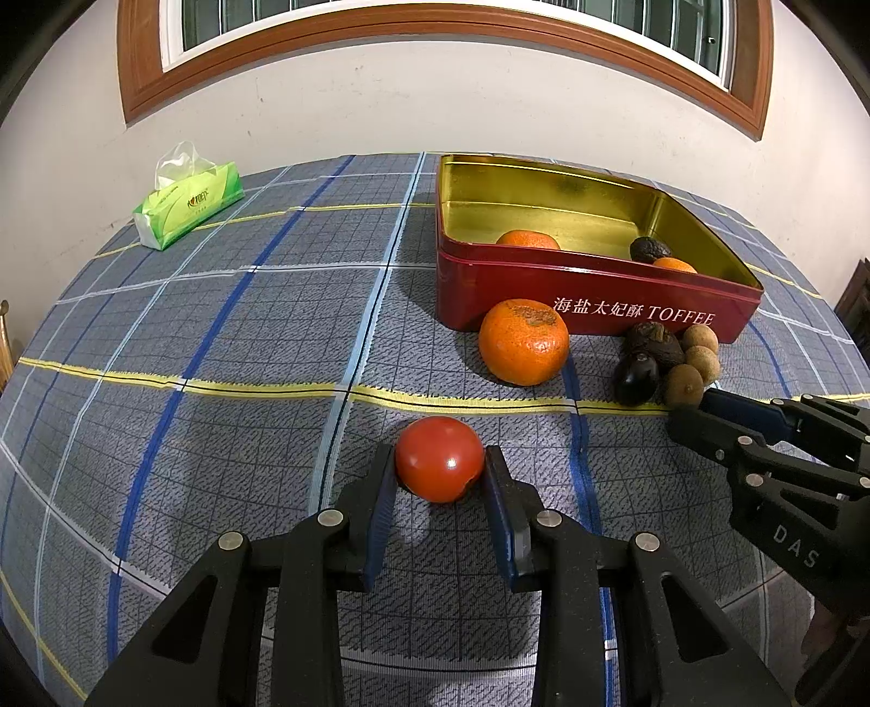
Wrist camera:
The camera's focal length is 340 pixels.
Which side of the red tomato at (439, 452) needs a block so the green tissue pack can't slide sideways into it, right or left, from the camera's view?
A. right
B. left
B
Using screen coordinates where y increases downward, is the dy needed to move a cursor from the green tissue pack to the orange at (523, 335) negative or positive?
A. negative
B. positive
B
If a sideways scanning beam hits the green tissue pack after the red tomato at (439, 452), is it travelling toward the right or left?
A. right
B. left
B
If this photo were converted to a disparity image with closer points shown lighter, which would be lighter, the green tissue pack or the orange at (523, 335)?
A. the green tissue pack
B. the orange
B
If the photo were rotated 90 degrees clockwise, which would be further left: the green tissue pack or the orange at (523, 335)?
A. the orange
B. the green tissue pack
A
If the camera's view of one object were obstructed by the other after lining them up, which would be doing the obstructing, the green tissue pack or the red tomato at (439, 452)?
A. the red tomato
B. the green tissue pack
A
